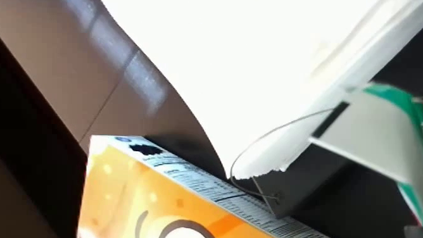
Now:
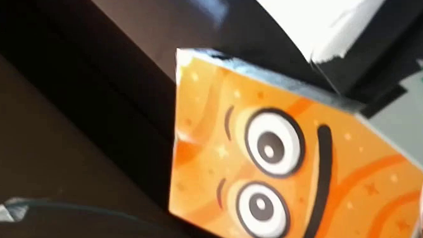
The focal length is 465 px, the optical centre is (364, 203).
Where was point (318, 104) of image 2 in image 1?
[248, 225]
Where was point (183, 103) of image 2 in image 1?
[90, 198]
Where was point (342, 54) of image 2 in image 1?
[282, 168]
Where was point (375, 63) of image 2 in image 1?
[324, 185]
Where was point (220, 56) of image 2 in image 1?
[146, 147]
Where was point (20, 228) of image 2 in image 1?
out of view
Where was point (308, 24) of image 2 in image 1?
[231, 133]
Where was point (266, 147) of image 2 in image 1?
out of view
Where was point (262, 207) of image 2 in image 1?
out of view
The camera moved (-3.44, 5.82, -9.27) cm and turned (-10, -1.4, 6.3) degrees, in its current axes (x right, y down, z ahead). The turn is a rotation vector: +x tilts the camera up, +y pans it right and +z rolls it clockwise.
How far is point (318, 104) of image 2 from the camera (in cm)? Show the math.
Match in image 1: (248, 225)
Lens distortion: small
Without the rotation = (248, 225) rotated by (10, 1.4, -6.3) degrees = (258, 156)
Parallax in x = 258 - 318 = -60 px
Pixels from centre = 258 - 364 = -106 px
Depth = (focal length * move right - pixels from centre * move ahead) / parallax = (465 * (-3.44) - (-106) * (-9.27)) / (-60) = (-1599.6 - 982.62) / (-60) = -2582.22 / (-60) = 43.0 cm
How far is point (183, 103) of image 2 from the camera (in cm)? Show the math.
Match in image 1: (90, 198)
Lens distortion: small
Without the rotation = (90, 198) rotated by (10, 1.4, -6.3) degrees = (99, 146)
Parallax in x = 99 - 183 = -84 px
Pixels from centre = 99 - 364 = -265 px
Depth = (focal length * move right - pixels from centre * move ahead) / parallax = (465 * (-3.44) - (-265) * (-9.27)) / (-84) = (-1599.6 - 2456.55) / (-84) = -4056.15 / (-84) = 48.3 cm
